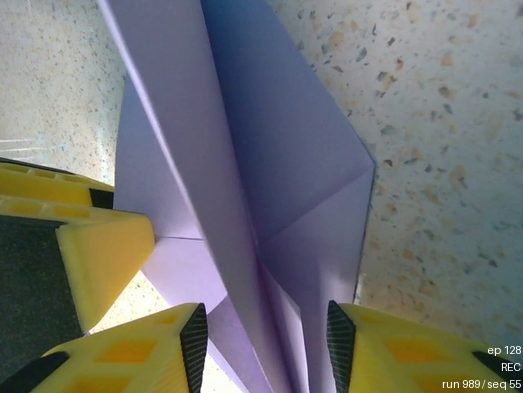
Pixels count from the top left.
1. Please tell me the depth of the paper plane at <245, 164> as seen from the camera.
11.6 centimetres
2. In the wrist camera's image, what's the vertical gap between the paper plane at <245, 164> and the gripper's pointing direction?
Up: 3.2 centimetres
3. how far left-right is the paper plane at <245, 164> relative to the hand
Left: 0.8 centimetres
